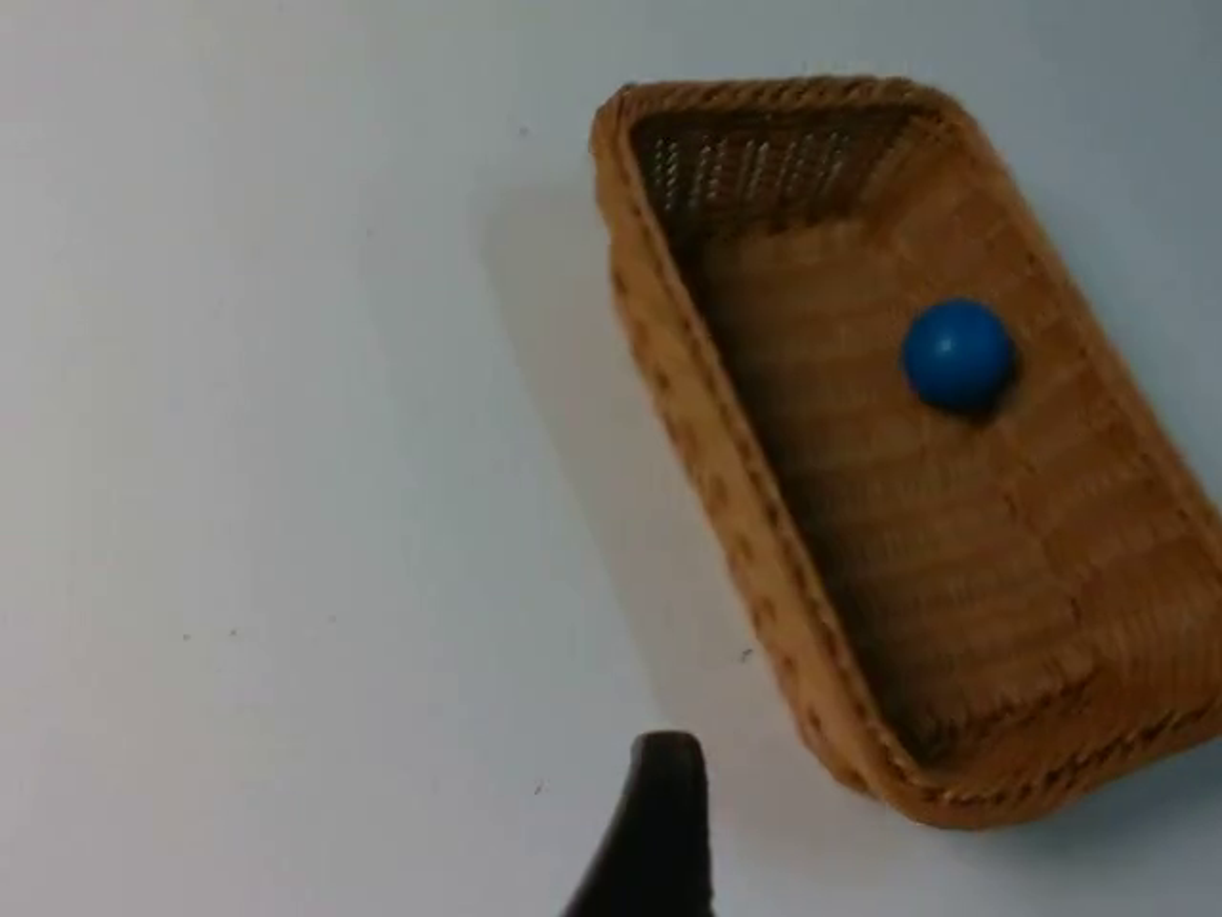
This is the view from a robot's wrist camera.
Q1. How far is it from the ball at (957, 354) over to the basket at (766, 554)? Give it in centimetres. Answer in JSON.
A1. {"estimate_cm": 14.8}

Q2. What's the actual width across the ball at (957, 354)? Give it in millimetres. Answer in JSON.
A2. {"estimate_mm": 46}

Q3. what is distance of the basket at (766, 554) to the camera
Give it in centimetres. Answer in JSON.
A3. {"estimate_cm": 40.5}

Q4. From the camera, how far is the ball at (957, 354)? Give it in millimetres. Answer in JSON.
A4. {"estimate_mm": 491}

